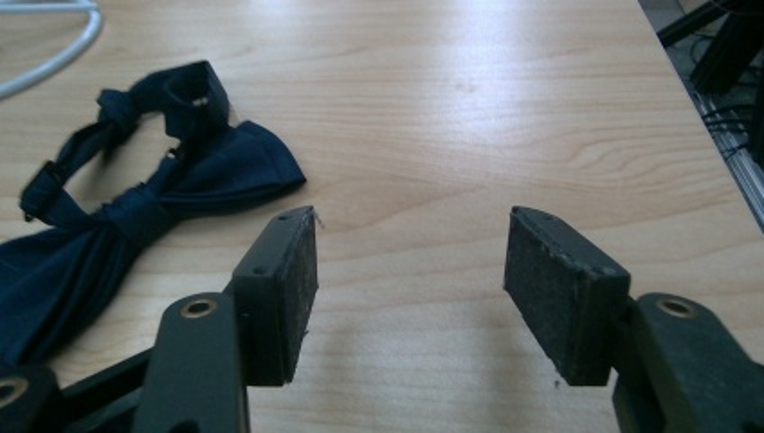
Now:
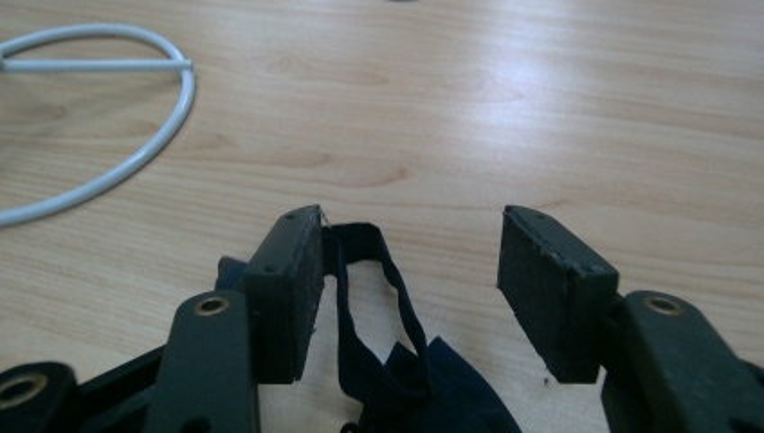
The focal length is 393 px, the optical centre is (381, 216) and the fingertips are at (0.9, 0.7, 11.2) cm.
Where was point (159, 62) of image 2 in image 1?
[61, 5]
